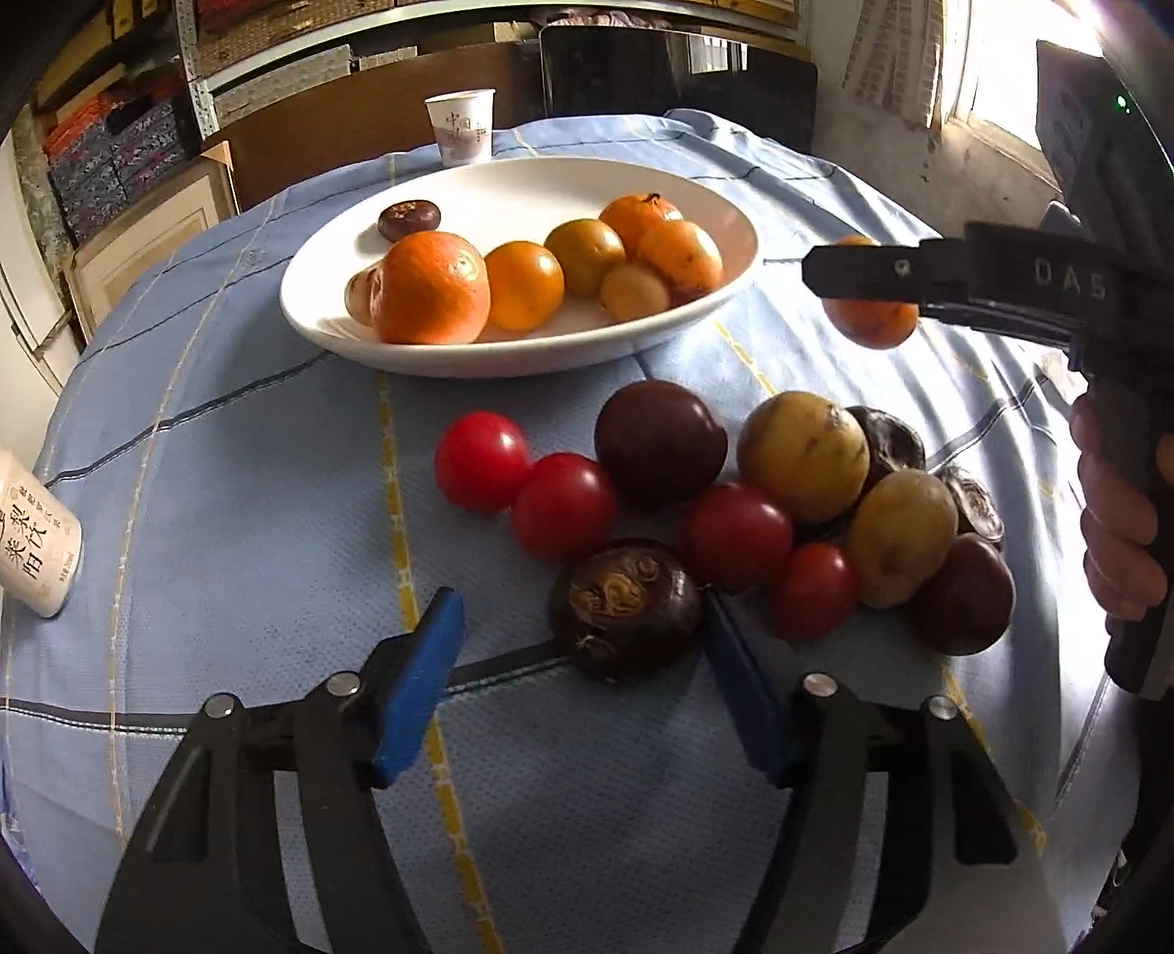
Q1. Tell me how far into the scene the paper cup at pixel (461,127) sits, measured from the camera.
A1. 0.337 meters

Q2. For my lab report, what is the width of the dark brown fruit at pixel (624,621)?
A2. 0.038 meters

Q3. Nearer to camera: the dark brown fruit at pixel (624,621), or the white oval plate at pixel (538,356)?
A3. The dark brown fruit

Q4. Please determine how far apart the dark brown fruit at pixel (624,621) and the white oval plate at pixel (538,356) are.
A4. 0.085 meters

